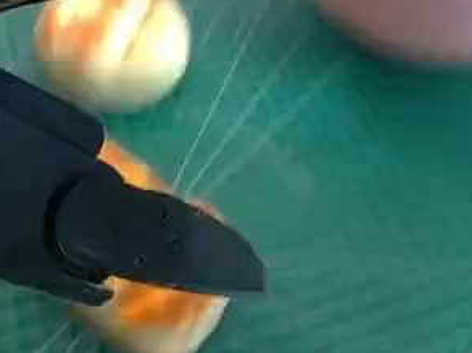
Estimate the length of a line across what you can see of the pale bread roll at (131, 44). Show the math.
Actual span ≈ 7.4 cm
Edges: (45, 67), (188, 30)
Apparent span = sqrt((188 - 45)^2 + (67 - 30)^2) = 148 px
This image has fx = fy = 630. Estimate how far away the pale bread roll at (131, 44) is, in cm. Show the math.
Distance = focal length * actual span / apparent span = 630 * 7.4 / 148 = 31.5 cm
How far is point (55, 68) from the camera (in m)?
0.311
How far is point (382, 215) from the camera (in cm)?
30.5
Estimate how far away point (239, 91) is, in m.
0.345
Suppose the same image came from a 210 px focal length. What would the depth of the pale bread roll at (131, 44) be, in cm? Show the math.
Distance = focal length * actual span / apparent span = 210 * 7.4 / 148 = 10.5 cm
